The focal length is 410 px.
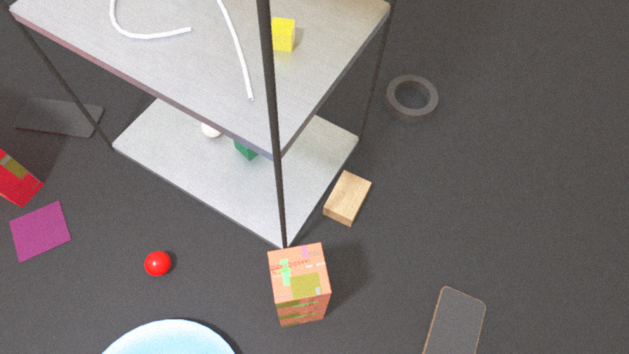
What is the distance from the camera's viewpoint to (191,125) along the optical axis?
0.801 meters

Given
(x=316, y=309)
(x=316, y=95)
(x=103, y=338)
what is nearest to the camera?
(x=316, y=95)

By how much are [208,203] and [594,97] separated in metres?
0.851

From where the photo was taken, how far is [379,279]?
68.7 centimetres

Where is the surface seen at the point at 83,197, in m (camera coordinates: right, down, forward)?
(-0.420, 0.038, 0.738)

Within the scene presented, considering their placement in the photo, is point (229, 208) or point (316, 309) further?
point (229, 208)

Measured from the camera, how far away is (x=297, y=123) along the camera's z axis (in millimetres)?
433

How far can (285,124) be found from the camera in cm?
43.2

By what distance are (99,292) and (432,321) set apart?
1.778 feet

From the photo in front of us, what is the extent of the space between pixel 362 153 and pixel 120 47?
0.472m

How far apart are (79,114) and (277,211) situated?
17.86 inches

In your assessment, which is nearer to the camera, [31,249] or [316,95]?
[316,95]

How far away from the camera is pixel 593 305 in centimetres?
67.9

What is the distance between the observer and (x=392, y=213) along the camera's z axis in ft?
2.444

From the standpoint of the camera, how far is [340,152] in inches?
30.85

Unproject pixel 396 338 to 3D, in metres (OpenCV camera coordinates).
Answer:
(0.130, 0.256, 0.644)

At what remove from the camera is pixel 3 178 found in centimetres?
66.3
